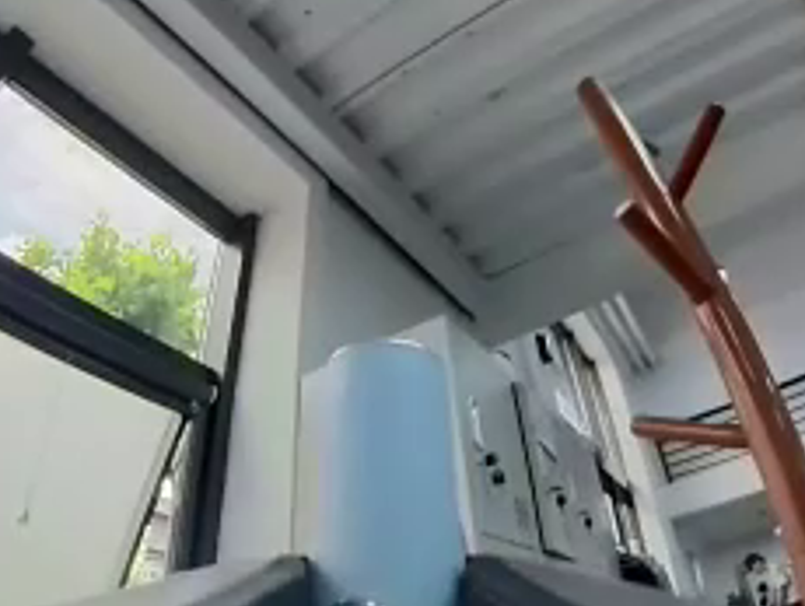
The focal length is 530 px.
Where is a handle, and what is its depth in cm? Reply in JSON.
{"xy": [386, 527], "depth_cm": 10.5}
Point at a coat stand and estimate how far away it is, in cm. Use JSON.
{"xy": [743, 369], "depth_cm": 31.8}
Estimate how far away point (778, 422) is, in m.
0.290
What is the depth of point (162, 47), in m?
1.355
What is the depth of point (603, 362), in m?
6.364
